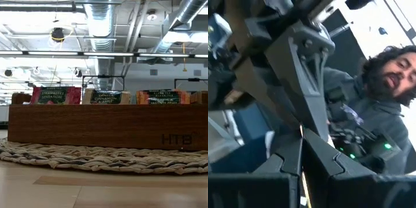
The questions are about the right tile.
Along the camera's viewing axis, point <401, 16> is 249.6 cm out.
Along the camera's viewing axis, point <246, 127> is 152.8 cm out.
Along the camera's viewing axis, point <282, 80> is 13.3 cm out.
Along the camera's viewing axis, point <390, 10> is 252.8 cm out.
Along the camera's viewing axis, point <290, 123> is 13.8 cm out.
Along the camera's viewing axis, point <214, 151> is 165.8 cm out.
